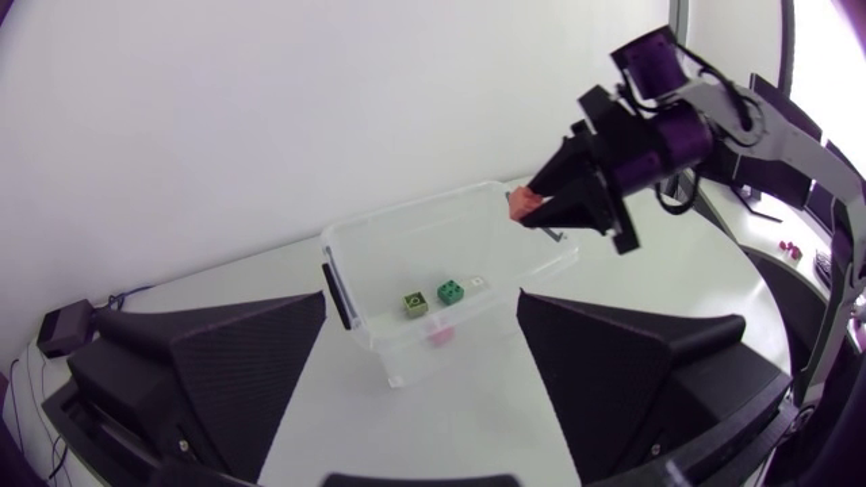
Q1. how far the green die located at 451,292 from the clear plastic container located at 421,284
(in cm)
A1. Somewhere around 5.3 cm.

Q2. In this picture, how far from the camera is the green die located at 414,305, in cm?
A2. The depth is 47.3 cm.

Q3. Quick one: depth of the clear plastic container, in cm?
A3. Somewhere near 50.6 cm.

